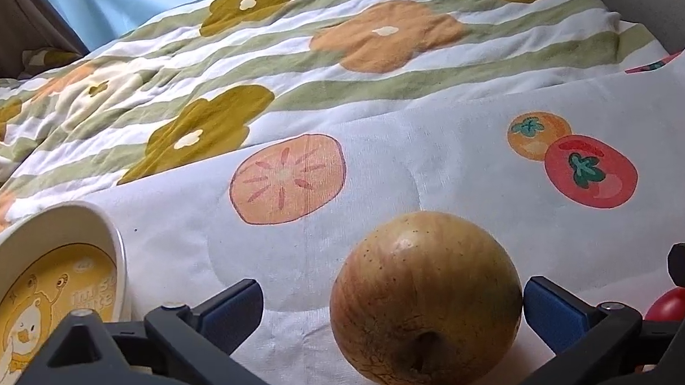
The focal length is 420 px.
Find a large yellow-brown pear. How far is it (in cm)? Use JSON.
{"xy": [427, 298], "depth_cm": 13.2}
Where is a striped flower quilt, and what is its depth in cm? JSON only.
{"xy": [288, 50], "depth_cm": 77.3}
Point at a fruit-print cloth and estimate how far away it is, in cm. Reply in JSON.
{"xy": [458, 163], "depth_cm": 26.0}
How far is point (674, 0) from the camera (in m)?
0.713
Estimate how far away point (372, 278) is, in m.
0.138
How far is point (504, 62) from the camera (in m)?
0.654
